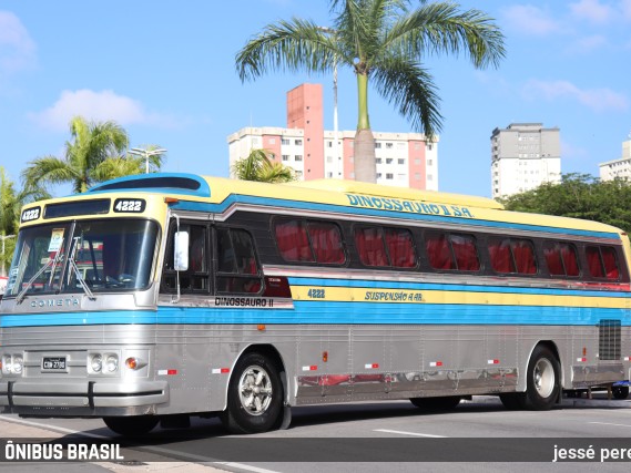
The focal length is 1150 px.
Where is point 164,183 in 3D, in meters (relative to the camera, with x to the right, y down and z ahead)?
(-2.00, -0.71, 15.26)

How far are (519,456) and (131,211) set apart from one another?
214 inches

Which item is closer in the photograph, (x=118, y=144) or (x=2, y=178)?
(x=118, y=144)

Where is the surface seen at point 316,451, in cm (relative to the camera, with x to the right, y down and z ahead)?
(1, 243, 1297)

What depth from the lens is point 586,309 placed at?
72.6 ft

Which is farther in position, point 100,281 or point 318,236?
point 318,236

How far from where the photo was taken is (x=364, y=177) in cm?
2566

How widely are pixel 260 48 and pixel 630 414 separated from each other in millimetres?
12081

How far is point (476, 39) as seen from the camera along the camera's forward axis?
25797mm

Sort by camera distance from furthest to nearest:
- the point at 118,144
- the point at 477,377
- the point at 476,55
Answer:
the point at 118,144, the point at 476,55, the point at 477,377

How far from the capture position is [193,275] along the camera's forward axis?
14454 millimetres

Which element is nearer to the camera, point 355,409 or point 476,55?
point 355,409

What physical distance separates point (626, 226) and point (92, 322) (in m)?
55.9

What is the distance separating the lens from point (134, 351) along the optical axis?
44.3ft

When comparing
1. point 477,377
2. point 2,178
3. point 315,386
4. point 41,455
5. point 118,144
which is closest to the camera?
point 41,455

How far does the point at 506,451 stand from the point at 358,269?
490 cm

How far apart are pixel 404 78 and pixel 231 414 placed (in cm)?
1383

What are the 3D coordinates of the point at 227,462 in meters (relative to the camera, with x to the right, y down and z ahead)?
(-0.91, 2.35, 11.94)

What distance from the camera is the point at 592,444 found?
44.9 ft

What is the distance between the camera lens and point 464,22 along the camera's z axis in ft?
84.7

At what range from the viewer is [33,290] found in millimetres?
14329

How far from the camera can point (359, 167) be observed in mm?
25598

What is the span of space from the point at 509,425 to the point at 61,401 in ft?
21.0
